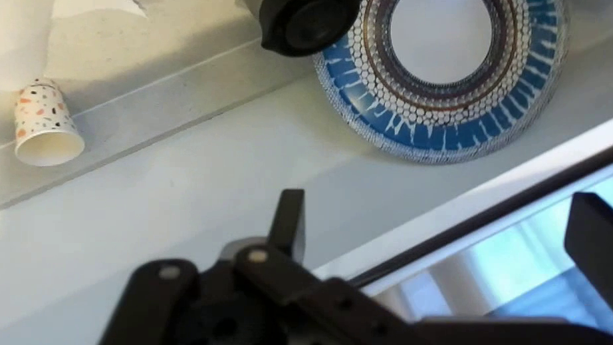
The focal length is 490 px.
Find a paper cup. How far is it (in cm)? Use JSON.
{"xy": [48, 140], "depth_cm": 71.8}
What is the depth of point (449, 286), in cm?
33.3
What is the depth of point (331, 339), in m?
0.084
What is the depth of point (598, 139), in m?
0.402
